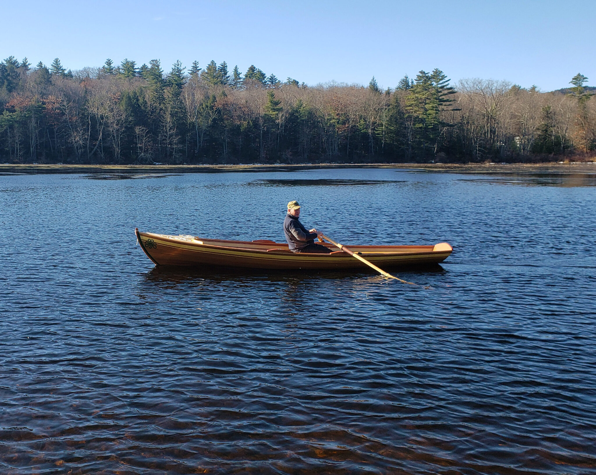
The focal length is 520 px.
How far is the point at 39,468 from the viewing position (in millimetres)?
5996

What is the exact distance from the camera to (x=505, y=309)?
1200 cm

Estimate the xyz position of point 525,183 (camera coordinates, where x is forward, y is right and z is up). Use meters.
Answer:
(52.84, 23.15, 5.53)

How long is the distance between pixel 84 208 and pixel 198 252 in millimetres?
19232

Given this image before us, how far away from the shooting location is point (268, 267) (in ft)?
50.6

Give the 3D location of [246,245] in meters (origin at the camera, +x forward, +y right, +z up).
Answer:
(16.03, -1.61, -0.25)

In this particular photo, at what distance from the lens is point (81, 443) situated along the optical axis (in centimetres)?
649

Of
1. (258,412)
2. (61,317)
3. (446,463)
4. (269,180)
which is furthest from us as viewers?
(269,180)

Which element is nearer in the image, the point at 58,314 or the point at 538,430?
the point at 538,430

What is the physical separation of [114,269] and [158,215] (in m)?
14.2

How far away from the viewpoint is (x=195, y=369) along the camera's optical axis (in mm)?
8633

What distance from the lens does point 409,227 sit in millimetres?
25016

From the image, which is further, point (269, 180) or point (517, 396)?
point (269, 180)

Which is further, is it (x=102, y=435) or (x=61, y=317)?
(x=61, y=317)

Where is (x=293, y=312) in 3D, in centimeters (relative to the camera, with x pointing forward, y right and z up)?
(1184, -10, -171)

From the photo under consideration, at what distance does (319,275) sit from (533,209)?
69.9 feet

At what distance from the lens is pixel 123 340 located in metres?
9.86

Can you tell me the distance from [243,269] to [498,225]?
587 inches

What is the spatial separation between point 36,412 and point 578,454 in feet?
23.3

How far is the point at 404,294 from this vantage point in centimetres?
1335

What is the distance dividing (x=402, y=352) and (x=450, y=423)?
253 centimetres

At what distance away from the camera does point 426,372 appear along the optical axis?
857cm

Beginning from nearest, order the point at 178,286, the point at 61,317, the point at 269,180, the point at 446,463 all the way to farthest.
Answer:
1. the point at 446,463
2. the point at 61,317
3. the point at 178,286
4. the point at 269,180
